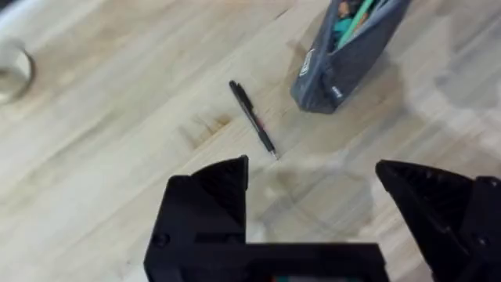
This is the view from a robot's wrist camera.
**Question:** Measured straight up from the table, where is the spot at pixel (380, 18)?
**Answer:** Measured up from the table, the spot at pixel (380, 18) is at 89 millimeters.

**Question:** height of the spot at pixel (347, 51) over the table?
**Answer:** Measured up from the table, the spot at pixel (347, 51) is at 87 millimeters.

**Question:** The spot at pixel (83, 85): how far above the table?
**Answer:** The spot at pixel (83, 85) is 0 millimeters above the table.

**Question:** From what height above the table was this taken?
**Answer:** The lens's height over the table is 425 millimeters.

